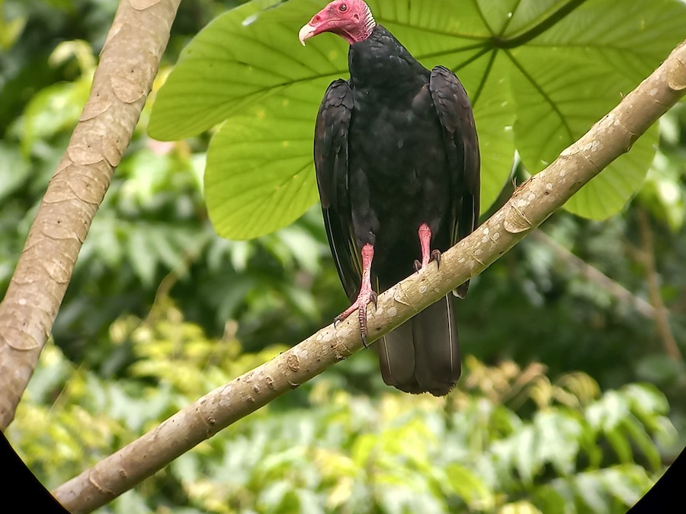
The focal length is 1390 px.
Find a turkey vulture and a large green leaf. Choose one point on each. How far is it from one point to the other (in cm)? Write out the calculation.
Turkey vulture: pixel (395, 186), depth ≈ 228.6 cm
Large green leaf: pixel (450, 26), depth ≈ 232.1 cm
Offset in the image plane ≈ 28.3 cm
Depth offset = 232.1 − 228.6 = 3.5 cm
Distance = √(offset in the image plane² + depth offset²) = √(28.3² + 3.5²) = 28.5 cm
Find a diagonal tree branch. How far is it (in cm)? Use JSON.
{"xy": [414, 287], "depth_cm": 212.1}
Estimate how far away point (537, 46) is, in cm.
238.7
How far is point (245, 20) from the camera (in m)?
2.29
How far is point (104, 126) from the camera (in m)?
2.20
